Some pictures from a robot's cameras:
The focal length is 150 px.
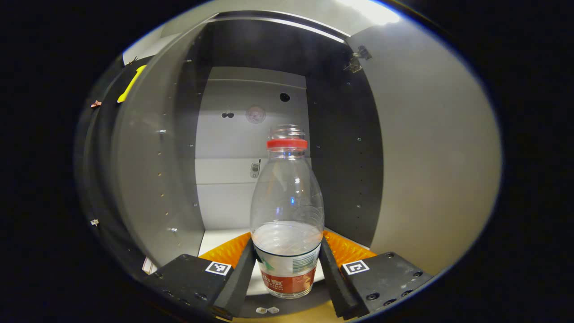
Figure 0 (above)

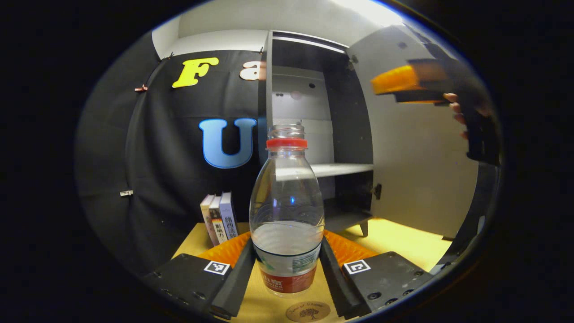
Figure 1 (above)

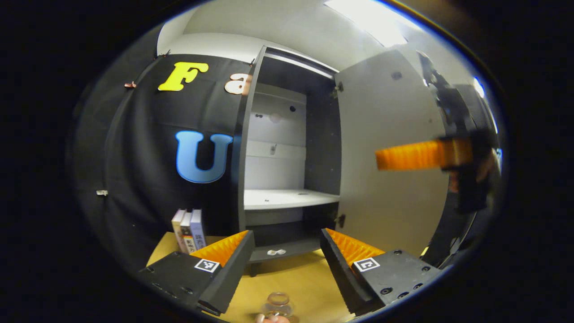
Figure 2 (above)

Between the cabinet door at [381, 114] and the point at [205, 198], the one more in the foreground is the cabinet door at [381, 114].
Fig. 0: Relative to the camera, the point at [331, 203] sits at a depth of 364 millimeters.
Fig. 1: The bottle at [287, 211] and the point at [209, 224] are 402 millimeters apart.
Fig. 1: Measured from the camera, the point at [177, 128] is 610 millimeters away.
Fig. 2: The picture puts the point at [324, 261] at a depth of 469 millimeters.
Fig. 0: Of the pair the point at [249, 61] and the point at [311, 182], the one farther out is the point at [249, 61].
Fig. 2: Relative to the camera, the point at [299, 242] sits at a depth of 459 millimeters.
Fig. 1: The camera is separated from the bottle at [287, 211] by 92 millimeters.
